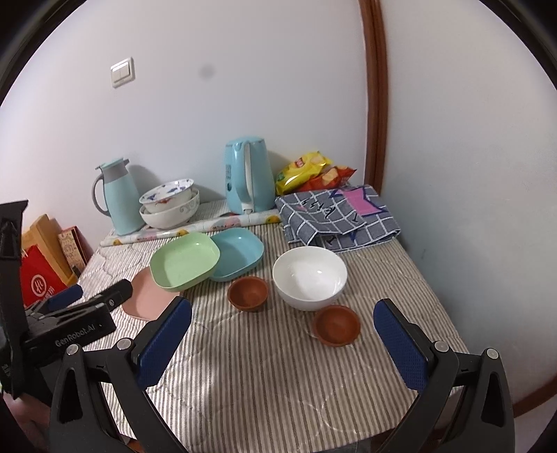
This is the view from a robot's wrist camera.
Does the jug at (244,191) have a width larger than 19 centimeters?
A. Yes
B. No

B

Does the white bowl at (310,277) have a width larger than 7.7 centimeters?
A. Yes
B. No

A

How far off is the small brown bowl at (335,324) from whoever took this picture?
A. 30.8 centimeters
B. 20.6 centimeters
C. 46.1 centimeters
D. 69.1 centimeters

A

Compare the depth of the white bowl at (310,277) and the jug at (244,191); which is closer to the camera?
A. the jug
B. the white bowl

B

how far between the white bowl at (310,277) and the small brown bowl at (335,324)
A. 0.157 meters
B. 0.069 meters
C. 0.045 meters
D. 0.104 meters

D

